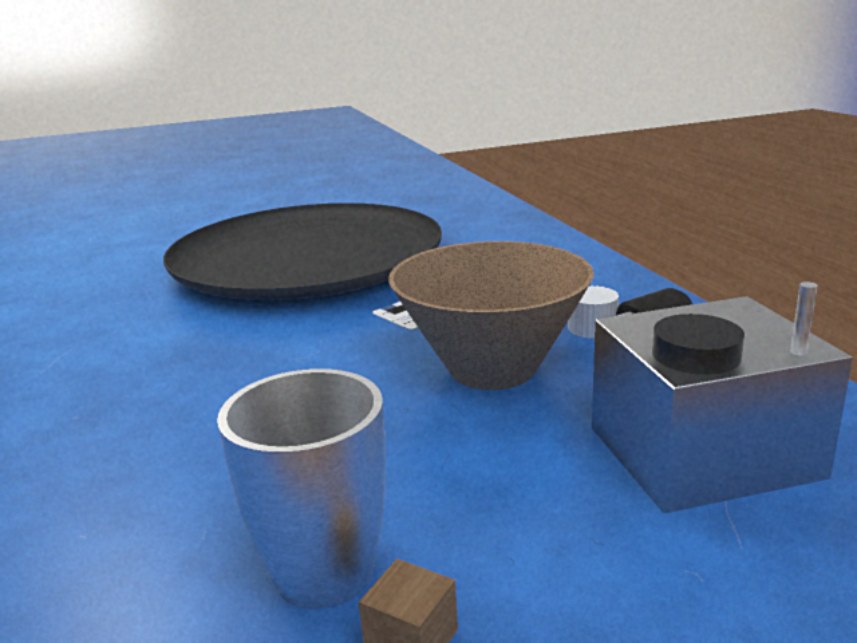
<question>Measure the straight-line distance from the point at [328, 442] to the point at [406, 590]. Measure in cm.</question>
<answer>6.9</answer>
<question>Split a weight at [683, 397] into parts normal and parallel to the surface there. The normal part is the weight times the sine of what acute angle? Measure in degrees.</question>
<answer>0</answer>
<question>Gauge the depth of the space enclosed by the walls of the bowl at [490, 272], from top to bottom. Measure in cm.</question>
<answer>7.1</answer>
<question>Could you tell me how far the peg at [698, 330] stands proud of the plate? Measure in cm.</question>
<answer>1.3</answer>
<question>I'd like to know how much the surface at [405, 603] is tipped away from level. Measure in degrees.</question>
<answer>0</answer>
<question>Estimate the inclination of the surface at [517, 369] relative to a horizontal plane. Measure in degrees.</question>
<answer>61</answer>
